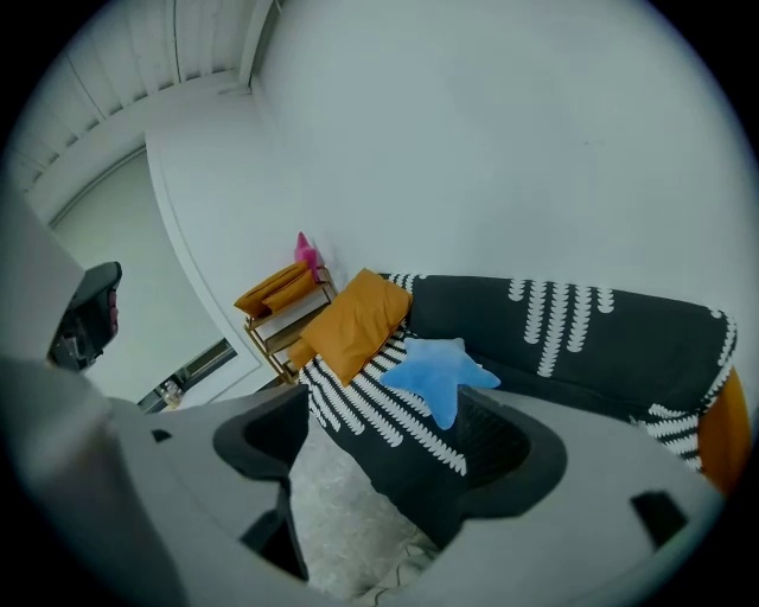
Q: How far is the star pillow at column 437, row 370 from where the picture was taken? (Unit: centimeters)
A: roughly 46.1 cm
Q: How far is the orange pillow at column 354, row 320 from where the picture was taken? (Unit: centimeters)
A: roughly 79.1 cm
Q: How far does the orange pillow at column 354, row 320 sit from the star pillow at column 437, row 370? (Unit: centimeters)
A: roughly 44.0 cm
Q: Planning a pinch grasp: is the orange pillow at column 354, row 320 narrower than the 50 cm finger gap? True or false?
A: true
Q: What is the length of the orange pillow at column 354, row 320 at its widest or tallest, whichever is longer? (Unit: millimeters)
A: roughly 466 mm
